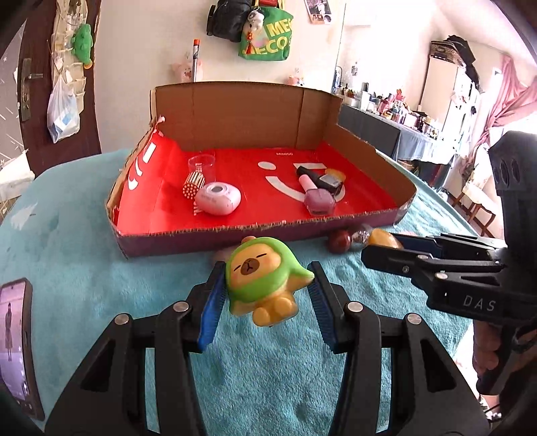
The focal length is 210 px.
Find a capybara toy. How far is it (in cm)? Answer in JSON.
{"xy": [262, 280], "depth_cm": 9.2}
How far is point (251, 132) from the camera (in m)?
0.389
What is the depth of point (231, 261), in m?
0.108
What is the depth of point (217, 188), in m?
0.239
